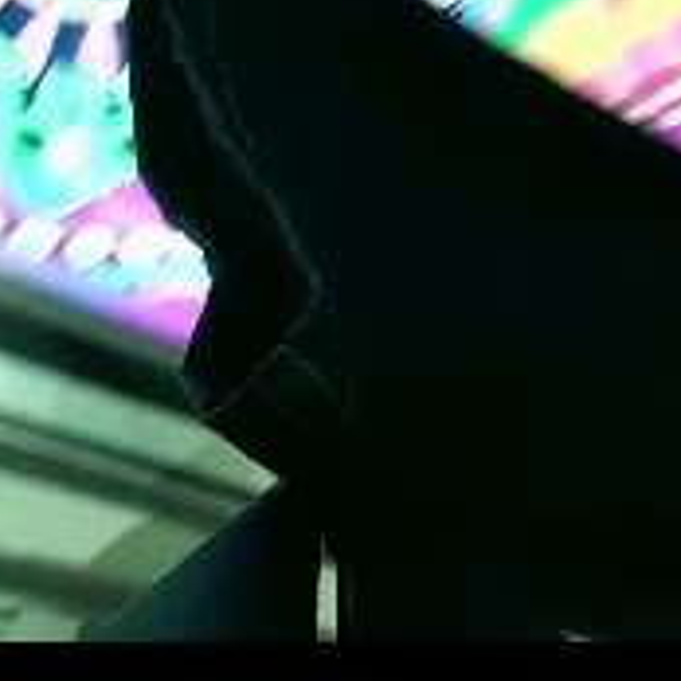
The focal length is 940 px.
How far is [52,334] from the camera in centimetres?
38.6

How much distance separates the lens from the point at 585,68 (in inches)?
15.69

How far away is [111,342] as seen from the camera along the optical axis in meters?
0.40

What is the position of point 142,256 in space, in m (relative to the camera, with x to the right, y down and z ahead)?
(-0.081, -0.034, 0.382)

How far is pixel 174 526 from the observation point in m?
0.45

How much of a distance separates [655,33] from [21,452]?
324 mm

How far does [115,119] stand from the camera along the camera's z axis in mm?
351

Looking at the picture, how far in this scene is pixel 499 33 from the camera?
15.01 inches

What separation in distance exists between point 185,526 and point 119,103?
0.669ft

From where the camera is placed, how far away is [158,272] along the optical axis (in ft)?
1.27

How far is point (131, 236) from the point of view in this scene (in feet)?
1.23

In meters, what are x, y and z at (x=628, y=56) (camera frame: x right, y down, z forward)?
(0.122, -0.120, 0.401)

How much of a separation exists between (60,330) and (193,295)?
0.186 ft

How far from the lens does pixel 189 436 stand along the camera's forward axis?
42.7 centimetres

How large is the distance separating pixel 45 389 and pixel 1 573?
9.7 cm

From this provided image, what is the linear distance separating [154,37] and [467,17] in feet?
0.41

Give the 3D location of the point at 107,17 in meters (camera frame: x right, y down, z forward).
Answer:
(-0.083, -0.115, 0.331)

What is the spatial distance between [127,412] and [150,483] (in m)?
0.04
